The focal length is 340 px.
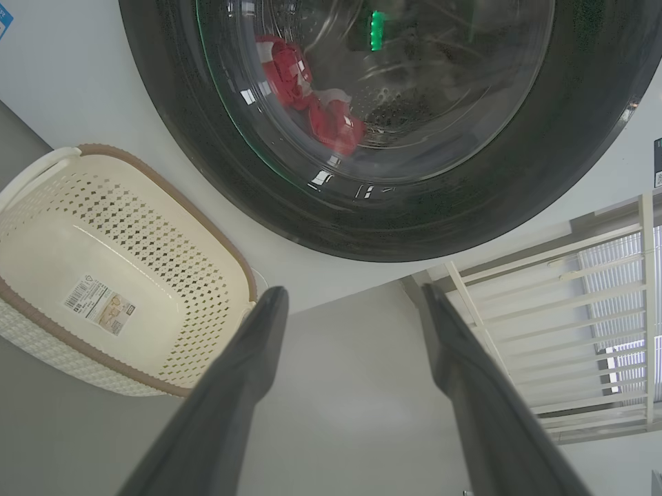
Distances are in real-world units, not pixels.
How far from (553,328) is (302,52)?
65.22 inches

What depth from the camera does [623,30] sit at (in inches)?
9.80

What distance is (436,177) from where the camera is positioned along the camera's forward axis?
375mm

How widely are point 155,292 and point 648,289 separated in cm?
177.8

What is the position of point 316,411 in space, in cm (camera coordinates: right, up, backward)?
(-3.1, -36.2, -74.9)

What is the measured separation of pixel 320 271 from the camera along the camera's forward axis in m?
0.530

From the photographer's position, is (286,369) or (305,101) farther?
(286,369)

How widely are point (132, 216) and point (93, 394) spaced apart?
23.1 centimetres

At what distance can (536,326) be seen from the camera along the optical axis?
1.554 metres

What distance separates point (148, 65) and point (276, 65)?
133mm

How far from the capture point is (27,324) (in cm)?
30.3

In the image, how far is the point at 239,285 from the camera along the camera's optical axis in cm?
52.2

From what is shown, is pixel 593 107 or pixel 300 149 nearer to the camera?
pixel 593 107

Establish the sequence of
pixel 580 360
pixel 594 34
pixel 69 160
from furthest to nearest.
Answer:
1. pixel 580 360
2. pixel 69 160
3. pixel 594 34

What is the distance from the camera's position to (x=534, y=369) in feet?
5.499

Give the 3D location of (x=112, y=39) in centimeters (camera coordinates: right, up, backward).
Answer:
(-23.2, 22.1, -35.3)

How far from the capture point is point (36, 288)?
1.336 feet

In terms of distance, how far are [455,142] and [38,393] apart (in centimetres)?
54.3

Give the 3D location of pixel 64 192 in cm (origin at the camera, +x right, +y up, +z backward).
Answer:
(-32.9, 6.9, -42.4)

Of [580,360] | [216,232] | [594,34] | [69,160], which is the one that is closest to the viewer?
[594,34]

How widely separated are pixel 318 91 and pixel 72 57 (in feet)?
0.914

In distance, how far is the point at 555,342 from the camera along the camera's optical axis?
5.141 feet
